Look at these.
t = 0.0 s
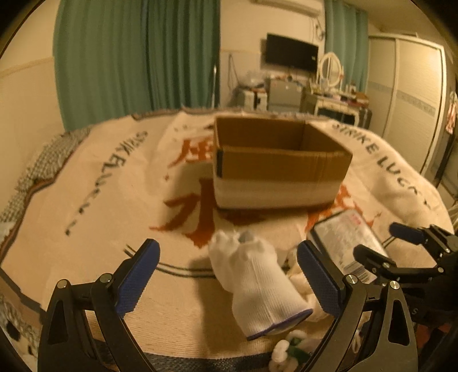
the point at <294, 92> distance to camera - 65.7 in.
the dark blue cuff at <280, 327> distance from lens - 4.1 in.
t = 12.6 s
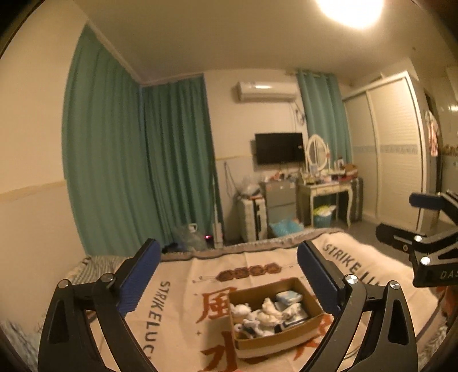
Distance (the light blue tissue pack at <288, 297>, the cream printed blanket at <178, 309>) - 14.2 in.
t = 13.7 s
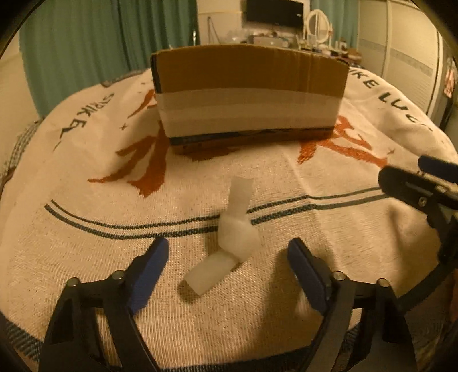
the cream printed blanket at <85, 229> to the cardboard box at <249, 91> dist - 7.4 in.
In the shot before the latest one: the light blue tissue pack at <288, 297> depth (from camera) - 16.3 in.
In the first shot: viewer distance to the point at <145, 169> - 14.9 in.
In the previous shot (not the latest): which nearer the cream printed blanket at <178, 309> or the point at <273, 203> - The cream printed blanket at <178, 309>.
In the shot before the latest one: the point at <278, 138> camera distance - 88.6 in.
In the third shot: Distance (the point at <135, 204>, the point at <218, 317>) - 4.8 in.
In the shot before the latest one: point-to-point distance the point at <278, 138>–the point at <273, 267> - 77.4 in.
